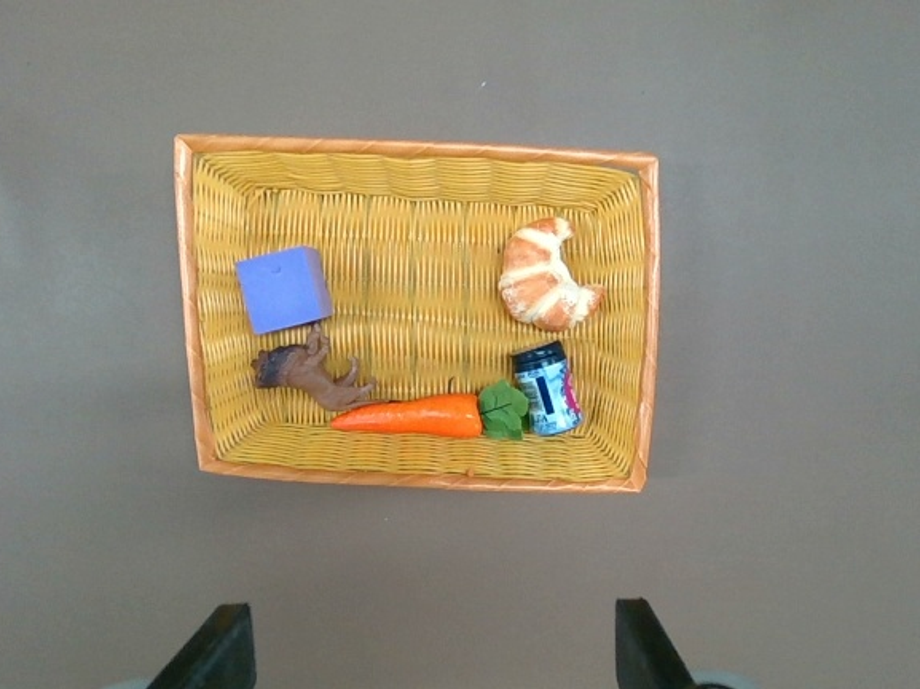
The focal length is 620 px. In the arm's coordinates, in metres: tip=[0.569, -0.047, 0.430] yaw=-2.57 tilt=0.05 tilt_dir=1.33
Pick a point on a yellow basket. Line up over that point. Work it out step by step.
Yellow basket: at (418, 149)
Spot straight below the gripper: (476, 382)
Gap right in the picture ≈ -0.043 m
Gap up in the picture ≈ 0.198 m
Picture right, in the arm's axes = (cos(yaw), sin(yaw)) = (cos(-2.57), sin(-2.57)) = (-0.841, -0.541)
Picture up, in the arm's axes = (-sin(yaw), cos(yaw)) = (0.541, -0.841)
Move = gap right × picture right + gap up × picture up = -0.043 × (-0.841, -0.541) + 0.198 × (0.541, -0.841) = (0.143, -0.143) m
Target = tip + move = (0.569, -0.047) + (0.143, -0.143) = (0.712, -0.190) m
Length of the move = √(0.143² + (-0.143)²) = 0.202 m
Lined up before the move (within 0.02 m)? 0.202 ≥ 0.02, so no
